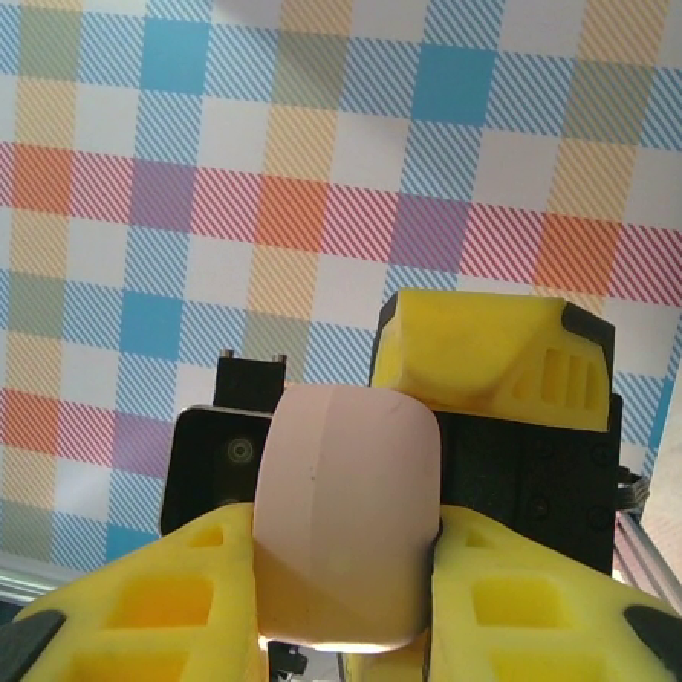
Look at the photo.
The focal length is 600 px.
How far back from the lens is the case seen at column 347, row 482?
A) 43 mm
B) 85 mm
B) 85 mm
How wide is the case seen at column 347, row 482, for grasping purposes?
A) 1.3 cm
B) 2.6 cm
B) 2.6 cm
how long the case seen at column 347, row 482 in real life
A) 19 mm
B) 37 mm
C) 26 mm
B) 37 mm
